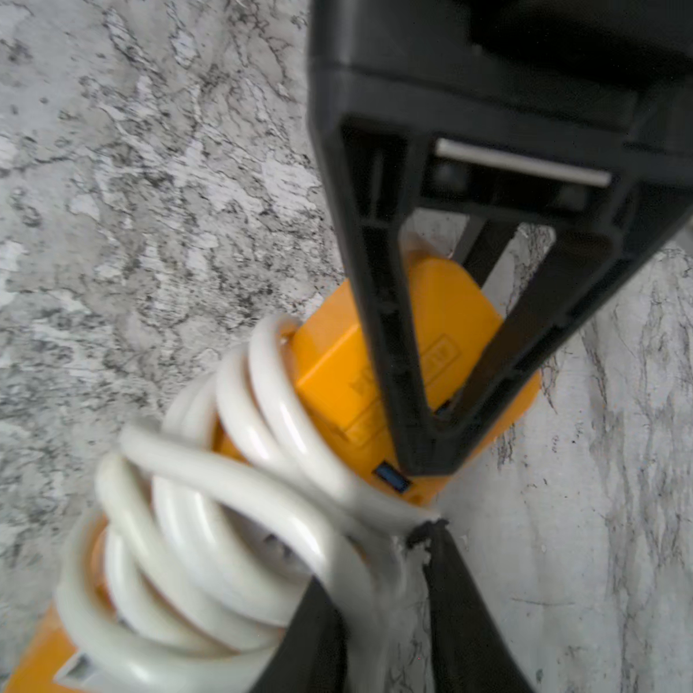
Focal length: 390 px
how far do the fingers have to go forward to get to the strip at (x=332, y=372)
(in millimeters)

The fingertips would draw even with the strip at (x=332, y=372) after a forward move of 9 millimeters.

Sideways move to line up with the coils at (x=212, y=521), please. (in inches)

The lateral offset of the coils at (x=212, y=521) from the gripper fingertips is 1.4 inches to the left.

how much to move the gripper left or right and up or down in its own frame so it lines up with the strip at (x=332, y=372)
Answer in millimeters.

The sideways and vertical offset from the gripper's axis to the strip at (x=332, y=372) is 14 millimeters to the left and 44 millimeters up.

